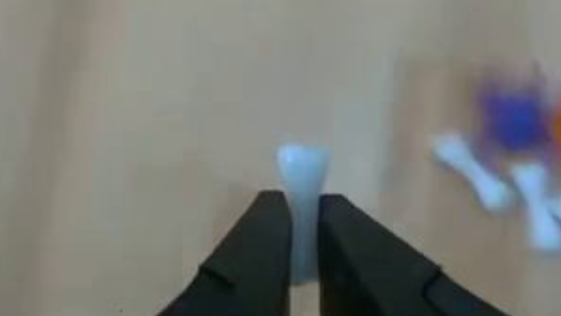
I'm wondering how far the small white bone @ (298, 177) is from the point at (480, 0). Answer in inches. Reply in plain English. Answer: 4.4 in
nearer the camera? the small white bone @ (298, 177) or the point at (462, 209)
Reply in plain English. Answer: The small white bone @ (298, 177) is closest.
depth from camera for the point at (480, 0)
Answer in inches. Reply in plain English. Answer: It's roughly 7.4 in from the lens.
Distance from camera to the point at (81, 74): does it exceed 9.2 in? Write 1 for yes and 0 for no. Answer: 0
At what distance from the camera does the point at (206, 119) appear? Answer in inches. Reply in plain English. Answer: The camera is 7.1 in from the point at (206, 119).
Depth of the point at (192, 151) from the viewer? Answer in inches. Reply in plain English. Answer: About 7.1 in from the camera.
